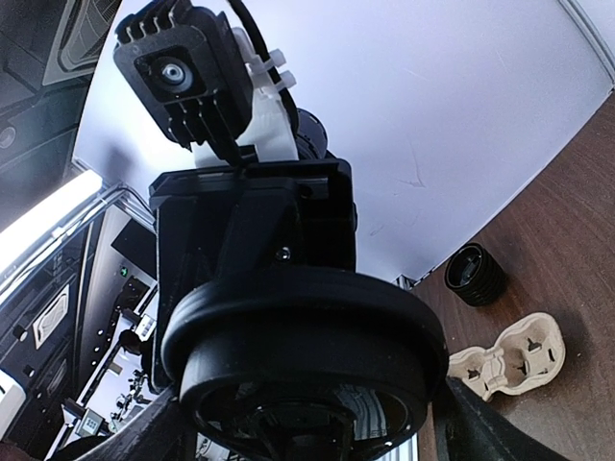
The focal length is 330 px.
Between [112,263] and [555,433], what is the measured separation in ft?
16.584

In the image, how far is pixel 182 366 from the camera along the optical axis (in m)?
0.083

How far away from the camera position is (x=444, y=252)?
0.745m

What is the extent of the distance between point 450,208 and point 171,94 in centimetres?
68.4

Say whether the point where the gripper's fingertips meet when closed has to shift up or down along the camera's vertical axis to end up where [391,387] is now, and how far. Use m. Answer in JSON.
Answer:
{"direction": "up", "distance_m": 0.017}

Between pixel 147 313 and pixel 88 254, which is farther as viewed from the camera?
pixel 88 254

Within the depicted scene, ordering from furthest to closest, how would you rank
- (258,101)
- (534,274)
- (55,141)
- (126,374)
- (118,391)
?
(126,374)
(118,391)
(55,141)
(534,274)
(258,101)

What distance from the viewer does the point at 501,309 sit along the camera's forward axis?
0.465 m

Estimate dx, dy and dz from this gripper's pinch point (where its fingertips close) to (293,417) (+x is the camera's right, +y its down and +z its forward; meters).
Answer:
(-0.007, -0.002, -0.012)

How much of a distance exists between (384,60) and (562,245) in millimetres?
447

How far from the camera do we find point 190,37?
8.0cm

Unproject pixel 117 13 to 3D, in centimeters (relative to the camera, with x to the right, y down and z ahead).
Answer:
(-42.7, -46.9, 51.8)

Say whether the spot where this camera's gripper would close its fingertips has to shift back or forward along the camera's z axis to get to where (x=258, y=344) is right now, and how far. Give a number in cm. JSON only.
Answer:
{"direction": "back", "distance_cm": 2.3}

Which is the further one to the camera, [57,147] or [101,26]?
[57,147]

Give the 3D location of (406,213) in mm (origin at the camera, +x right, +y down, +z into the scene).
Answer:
(210, -32, 708)

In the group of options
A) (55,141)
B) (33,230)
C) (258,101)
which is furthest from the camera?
(55,141)

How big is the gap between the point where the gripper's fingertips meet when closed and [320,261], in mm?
82

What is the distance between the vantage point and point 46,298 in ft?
10.564

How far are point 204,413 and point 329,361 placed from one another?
4.4 centimetres

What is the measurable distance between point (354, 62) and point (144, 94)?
540 mm

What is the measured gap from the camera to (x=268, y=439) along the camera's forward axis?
84 millimetres

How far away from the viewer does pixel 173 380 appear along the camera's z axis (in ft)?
0.280

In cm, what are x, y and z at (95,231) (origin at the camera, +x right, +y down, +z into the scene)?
(-280.1, 5.2, 357.8)

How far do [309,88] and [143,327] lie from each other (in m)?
3.383

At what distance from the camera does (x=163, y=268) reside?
11.3 centimetres

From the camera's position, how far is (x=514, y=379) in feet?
1.134
